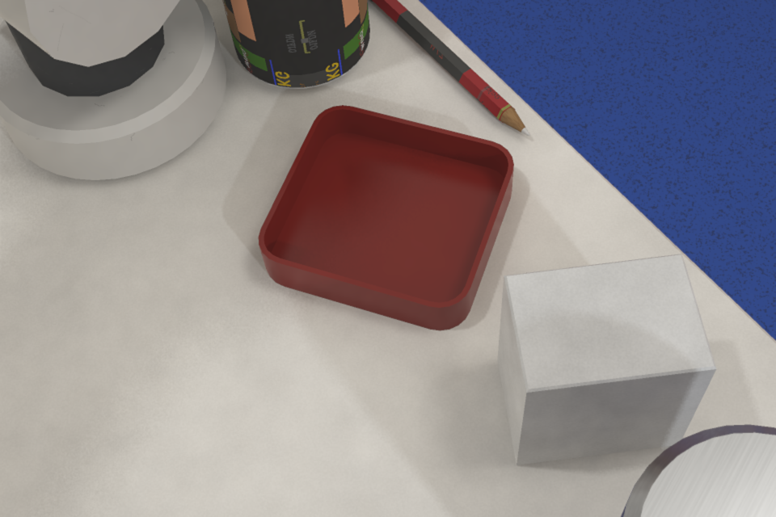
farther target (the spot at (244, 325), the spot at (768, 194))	spot at (768, 194)
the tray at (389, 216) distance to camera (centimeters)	46
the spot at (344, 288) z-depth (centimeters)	43
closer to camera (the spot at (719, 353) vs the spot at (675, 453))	spot at (675, 453)
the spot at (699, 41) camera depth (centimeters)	134
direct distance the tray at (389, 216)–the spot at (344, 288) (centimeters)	5
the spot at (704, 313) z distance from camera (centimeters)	43
